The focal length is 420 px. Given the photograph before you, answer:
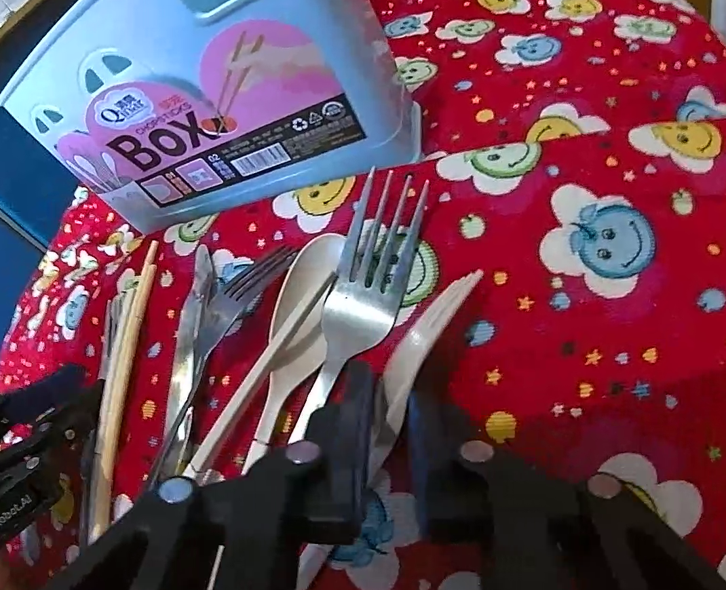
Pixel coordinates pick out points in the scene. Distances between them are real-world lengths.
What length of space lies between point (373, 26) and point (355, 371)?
13.8cm

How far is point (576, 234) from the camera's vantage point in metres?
0.12

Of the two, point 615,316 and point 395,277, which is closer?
point 615,316

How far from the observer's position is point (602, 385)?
9.8cm

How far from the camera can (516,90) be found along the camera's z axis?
0.18 meters

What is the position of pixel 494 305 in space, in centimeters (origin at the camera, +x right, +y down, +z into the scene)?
(4.0, 0.4, 12.4)

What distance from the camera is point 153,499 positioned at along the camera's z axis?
0.07 metres

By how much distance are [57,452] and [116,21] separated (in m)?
0.18

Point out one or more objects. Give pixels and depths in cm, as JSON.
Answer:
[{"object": "desk", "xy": [689, 177], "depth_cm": 10.6}, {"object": "cream plastic fork", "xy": [425, 340], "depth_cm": 12.0}]

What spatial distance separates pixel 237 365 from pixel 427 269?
8.2cm

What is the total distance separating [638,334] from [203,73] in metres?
0.17

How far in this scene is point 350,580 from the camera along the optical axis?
0.10 meters

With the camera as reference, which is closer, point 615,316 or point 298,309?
point 615,316

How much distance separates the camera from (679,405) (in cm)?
8.4

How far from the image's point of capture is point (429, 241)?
0.14m

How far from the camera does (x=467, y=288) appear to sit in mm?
126

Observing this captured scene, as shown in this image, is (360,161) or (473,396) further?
(360,161)

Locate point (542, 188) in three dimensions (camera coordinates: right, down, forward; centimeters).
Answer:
(6.0, -3.5, 12.8)
